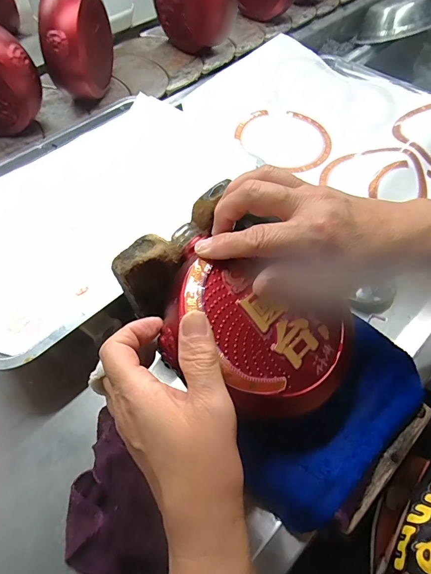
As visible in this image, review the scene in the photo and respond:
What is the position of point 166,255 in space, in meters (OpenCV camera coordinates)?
(-0.037, -0.024, 0.274)

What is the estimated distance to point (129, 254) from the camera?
0.256 meters

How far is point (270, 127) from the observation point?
22.78 inches

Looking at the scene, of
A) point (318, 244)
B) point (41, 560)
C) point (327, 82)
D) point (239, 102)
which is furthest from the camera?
point (327, 82)

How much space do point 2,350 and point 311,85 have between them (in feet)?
2.110

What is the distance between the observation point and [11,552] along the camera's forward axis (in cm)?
28.3

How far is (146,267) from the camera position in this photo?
26.1cm

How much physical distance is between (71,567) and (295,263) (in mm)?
278

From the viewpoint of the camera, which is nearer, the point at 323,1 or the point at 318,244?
the point at 318,244

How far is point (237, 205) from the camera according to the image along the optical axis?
0.243 metres

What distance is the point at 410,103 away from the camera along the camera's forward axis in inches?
22.69

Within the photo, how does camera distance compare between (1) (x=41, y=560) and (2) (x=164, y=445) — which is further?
(1) (x=41, y=560)

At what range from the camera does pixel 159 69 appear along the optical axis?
607mm

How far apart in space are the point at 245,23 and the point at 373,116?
12.42 inches

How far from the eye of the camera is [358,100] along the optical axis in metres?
0.624

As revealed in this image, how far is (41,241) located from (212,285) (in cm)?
24.1

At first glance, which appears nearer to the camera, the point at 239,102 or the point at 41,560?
the point at 41,560

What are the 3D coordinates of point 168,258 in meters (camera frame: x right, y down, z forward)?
(-0.036, -0.022, 0.277)

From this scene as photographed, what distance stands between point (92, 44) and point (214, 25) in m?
0.217

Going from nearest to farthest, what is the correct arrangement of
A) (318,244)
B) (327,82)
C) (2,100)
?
1. (318,244)
2. (2,100)
3. (327,82)

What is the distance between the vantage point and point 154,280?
273 millimetres

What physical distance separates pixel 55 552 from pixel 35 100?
50.3 cm

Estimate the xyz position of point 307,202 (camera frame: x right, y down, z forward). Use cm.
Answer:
(5.9, -5.4, 23.1)
